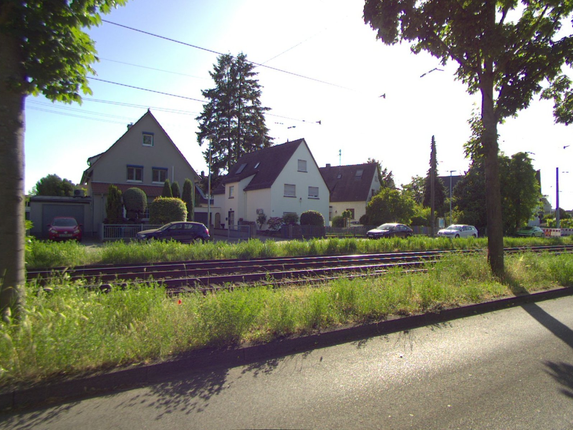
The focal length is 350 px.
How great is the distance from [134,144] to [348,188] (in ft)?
104

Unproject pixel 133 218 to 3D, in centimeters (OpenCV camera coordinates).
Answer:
(-1040, 24, 2353)

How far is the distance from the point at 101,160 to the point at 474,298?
1069 inches

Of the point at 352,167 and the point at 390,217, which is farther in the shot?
the point at 352,167

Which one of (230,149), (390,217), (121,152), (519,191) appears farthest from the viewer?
(230,149)

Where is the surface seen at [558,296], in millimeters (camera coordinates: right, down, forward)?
(5531, 1598, 7395)

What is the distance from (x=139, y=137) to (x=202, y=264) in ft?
65.1

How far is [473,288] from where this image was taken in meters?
6.75

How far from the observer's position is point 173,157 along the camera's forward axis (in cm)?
2944

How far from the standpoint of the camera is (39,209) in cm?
2357

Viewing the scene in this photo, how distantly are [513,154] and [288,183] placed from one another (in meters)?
33.1

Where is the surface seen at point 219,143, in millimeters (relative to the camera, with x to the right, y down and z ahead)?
(-10265, -10522, 53467)

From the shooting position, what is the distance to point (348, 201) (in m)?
50.4

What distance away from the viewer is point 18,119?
3.89m

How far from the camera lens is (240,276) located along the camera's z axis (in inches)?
368

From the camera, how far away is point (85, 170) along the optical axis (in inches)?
1029

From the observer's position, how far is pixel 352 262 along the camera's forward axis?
44.8ft

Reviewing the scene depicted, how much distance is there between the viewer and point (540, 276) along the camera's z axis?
8.75 m

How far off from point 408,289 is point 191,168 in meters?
25.9

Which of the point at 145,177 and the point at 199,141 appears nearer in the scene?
the point at 145,177

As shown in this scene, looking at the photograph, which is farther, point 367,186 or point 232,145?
point 232,145

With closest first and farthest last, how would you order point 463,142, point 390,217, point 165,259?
point 463,142 < point 165,259 < point 390,217

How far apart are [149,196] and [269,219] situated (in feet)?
35.0
